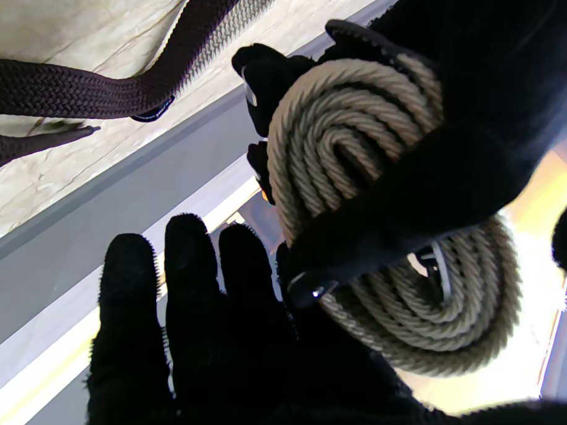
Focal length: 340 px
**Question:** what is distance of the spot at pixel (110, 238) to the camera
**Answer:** 14.6 inches

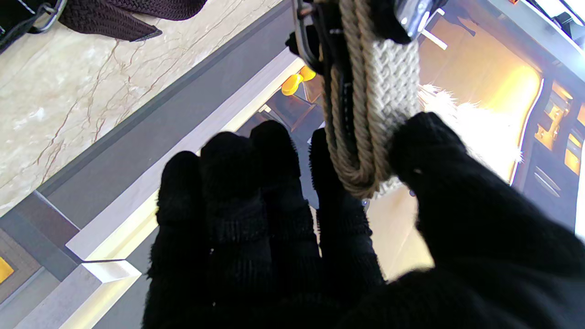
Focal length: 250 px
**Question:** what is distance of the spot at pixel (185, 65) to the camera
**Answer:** 16.5 inches

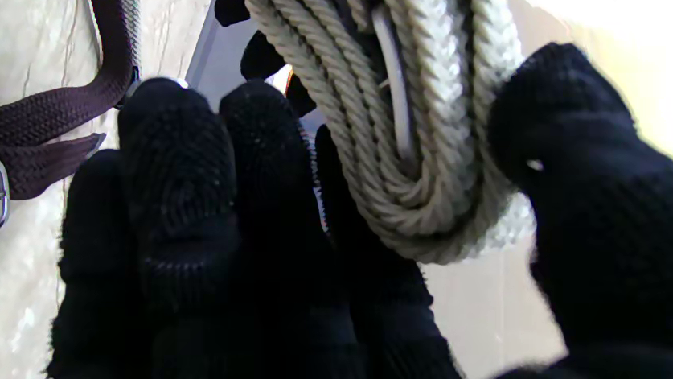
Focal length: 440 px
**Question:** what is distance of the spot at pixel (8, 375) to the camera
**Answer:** 12.0 inches

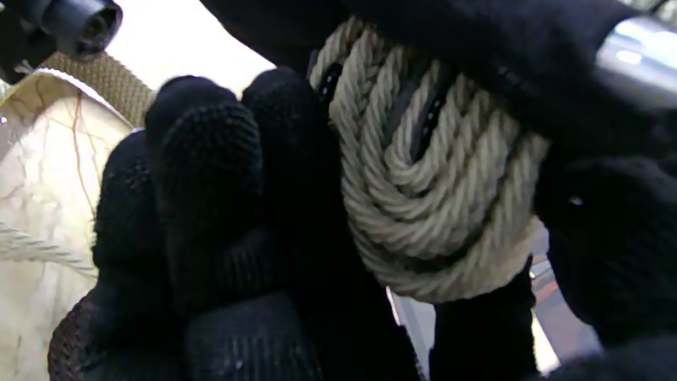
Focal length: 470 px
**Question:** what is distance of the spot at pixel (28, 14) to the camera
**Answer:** 4.2 inches

